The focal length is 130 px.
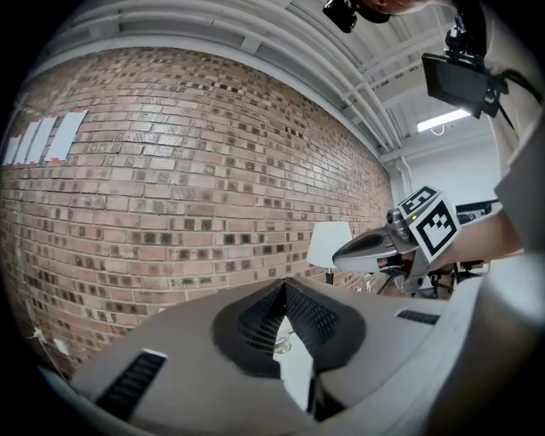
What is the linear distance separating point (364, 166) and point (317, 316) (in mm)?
1903

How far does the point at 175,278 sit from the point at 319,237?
59.3 cm

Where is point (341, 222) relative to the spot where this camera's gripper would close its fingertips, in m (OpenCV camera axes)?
(0.238, -0.020, 0.362)

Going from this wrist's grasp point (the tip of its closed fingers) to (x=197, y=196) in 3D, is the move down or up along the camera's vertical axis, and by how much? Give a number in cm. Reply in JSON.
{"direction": "up", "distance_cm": 12.7}

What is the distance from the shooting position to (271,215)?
65.1 cm

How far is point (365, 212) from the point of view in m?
1.281

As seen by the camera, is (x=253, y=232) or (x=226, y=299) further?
(x=253, y=232)

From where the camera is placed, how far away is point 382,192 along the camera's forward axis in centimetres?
181.4

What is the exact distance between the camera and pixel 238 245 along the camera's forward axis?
54.6cm

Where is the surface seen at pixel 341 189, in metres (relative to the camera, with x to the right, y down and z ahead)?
(0.533, -0.213, 1.029)

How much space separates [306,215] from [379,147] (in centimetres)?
257.5

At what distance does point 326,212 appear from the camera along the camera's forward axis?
34.99 inches

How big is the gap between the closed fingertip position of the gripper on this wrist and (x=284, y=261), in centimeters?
59.2

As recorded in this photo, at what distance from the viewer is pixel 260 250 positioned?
1.967 ft

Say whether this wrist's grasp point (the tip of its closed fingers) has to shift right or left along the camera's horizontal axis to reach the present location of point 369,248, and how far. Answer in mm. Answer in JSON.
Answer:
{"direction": "right", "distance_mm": 132}

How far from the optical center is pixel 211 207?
0.502m

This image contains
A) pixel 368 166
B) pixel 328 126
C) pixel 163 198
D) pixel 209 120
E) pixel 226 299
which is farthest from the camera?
pixel 368 166

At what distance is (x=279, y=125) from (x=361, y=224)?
118.0cm

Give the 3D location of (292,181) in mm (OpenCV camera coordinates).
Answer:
(82, -193, 747)

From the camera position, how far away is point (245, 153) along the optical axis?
603 mm

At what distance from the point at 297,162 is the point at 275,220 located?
415 millimetres

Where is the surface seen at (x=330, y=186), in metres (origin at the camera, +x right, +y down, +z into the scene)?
(0.406, -0.214, 0.951)

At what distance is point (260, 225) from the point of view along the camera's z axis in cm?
61.3

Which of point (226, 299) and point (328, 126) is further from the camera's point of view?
point (328, 126)

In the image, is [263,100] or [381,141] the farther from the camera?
[381,141]

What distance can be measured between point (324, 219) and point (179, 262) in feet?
2.828

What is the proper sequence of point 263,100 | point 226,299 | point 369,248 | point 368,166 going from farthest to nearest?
1. point 368,166
2. point 263,100
3. point 369,248
4. point 226,299
